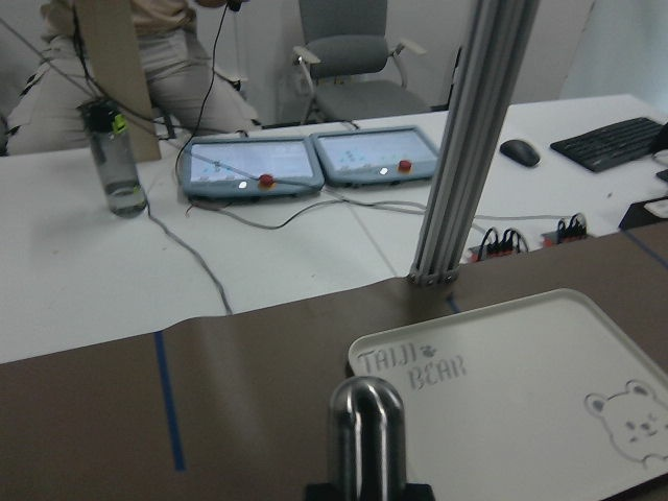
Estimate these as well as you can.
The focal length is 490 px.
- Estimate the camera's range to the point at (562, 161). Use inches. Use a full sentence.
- The point at (562, 161) sits 37.4 inches from the camera.
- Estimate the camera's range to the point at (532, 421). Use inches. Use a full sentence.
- The point at (532, 421) sits 19.5 inches from the camera.
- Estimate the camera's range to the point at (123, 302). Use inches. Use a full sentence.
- The point at (123, 302) sits 26.0 inches from the camera.
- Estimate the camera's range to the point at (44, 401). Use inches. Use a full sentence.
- The point at (44, 401) sits 19.4 inches from the camera.
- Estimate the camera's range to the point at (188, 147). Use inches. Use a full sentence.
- The point at (188, 147) sits 36.5 inches from the camera.
